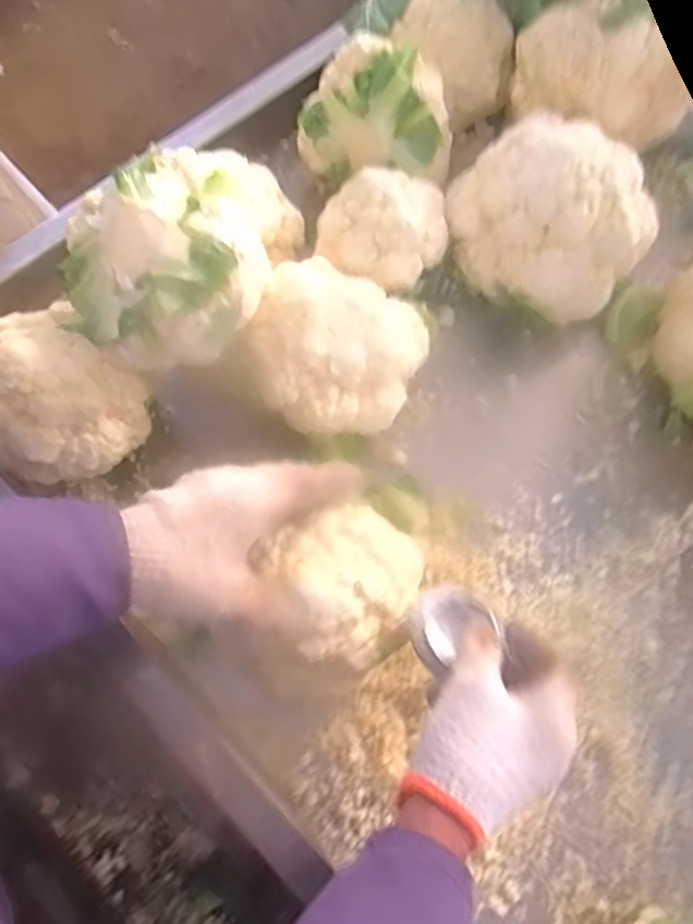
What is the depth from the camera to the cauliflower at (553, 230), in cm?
60.8
